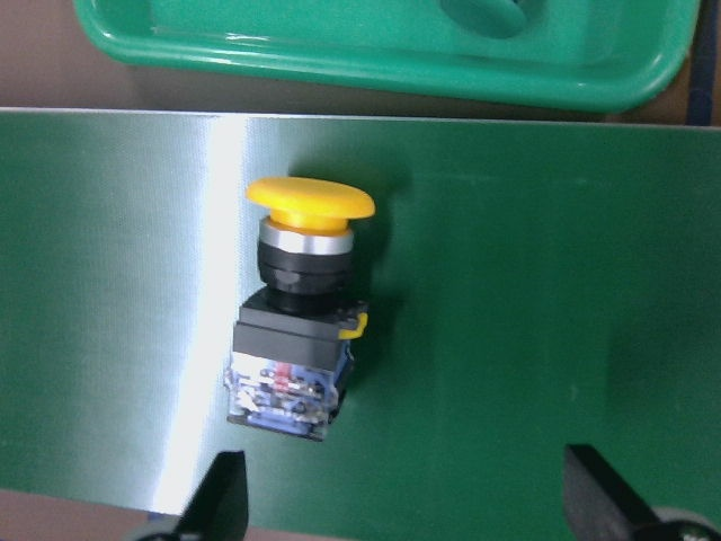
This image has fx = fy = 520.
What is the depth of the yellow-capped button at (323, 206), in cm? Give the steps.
True span ≈ 3.7 cm
Opposite edges: (246, 194), (371, 214)
Span in the image = √((371 - 246)² + (214 - 194)²) = 127 px
Depth = focal length · true span / span in the image = 520 · 3.7 / 127 = 15.1 cm
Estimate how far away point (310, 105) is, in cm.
24.0
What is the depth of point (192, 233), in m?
0.187
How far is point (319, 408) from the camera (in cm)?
14.8
